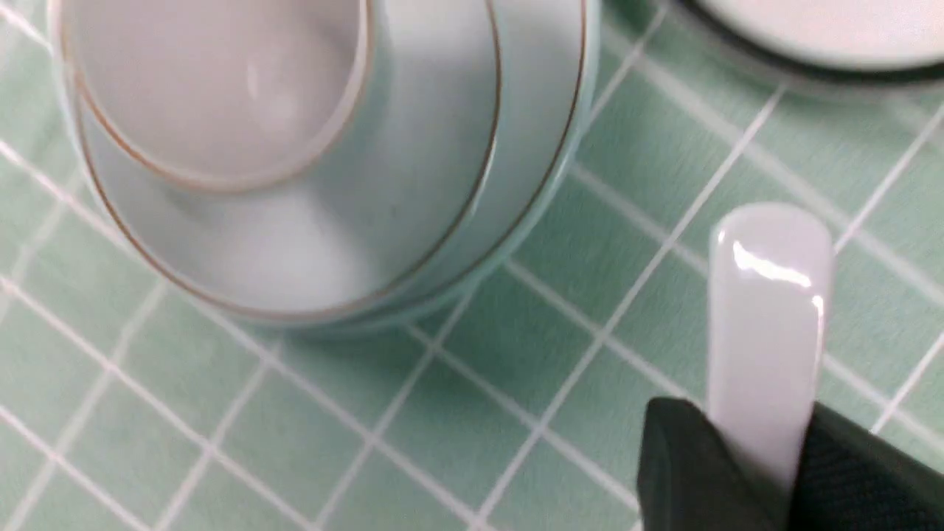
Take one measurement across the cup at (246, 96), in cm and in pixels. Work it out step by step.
Actual span ≈ 6.9 cm
Endpoints: (79, 96), (361, 96)
Apparent span = 361 − 79 = 282 px
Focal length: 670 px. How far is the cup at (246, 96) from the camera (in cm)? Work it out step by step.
Distance = focal length × actual span ÷ apparent span = 670 × 6.9 ÷ 282 = 16.4 cm
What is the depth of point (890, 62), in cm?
20.5
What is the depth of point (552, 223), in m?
0.24
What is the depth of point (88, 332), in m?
0.26
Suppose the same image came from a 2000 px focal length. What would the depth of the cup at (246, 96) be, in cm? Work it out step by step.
Distance = focal length × actual span ÷ apparent span = 2000 × 6.9 ÷ 282 = 48.9 cm
